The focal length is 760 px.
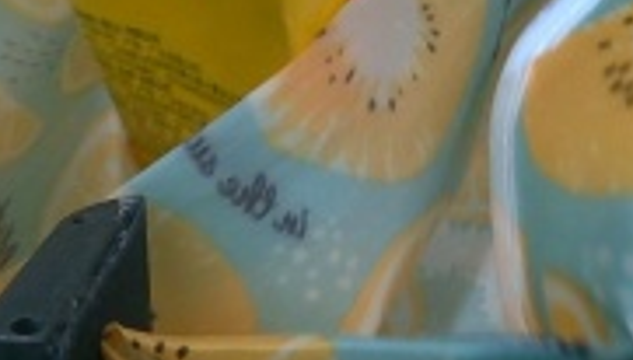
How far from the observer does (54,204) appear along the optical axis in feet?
0.560

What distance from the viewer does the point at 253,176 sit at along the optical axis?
0.373 ft

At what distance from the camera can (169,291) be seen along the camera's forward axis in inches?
4.41

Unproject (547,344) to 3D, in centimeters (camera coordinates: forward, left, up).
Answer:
(8.8, -2.6, -1.9)

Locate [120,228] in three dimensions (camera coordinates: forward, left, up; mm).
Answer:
(92, 24, -6)

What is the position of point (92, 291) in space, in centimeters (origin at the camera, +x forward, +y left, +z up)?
(7.8, 2.3, -1.2)

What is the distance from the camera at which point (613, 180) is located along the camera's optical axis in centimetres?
8.6

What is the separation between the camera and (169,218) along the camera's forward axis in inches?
4.24

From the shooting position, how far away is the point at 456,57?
0.150 meters

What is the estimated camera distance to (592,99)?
9.1cm

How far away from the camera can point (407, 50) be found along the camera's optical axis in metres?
0.143

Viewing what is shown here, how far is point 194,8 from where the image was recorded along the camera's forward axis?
125mm

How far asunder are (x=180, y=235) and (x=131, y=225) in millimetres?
16

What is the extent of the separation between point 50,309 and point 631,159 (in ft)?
0.209
